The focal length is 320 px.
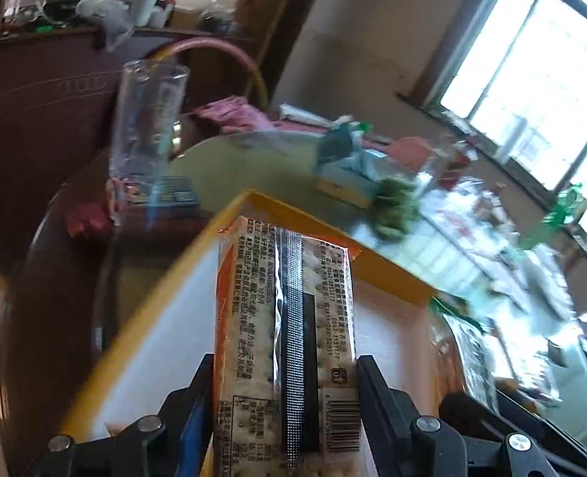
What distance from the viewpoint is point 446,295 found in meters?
0.335

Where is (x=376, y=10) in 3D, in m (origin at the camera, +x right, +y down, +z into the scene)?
(0.463, -1.301, 1.446)

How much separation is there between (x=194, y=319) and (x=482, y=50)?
1.894 meters

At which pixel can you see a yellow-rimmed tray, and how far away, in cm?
(167, 290), 19.1 cm

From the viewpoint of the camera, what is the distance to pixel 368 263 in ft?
1.038

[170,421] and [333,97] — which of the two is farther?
[333,97]

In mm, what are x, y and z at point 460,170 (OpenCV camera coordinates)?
(467, -203, 811)

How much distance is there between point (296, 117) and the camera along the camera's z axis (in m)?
0.733

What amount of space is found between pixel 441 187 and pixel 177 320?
79.6 centimetres

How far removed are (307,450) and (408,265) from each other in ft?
1.217

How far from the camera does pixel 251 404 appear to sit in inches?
3.39

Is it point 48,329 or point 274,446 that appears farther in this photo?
point 48,329

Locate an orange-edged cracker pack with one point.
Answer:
[287, 369]

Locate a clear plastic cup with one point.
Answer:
(146, 129)

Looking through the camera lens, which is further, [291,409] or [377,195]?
[377,195]

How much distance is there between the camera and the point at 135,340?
163mm

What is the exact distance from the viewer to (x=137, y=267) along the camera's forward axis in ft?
0.836

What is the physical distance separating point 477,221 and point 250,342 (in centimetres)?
80.6

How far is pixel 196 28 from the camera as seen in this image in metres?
1.110

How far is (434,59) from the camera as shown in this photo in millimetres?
1390
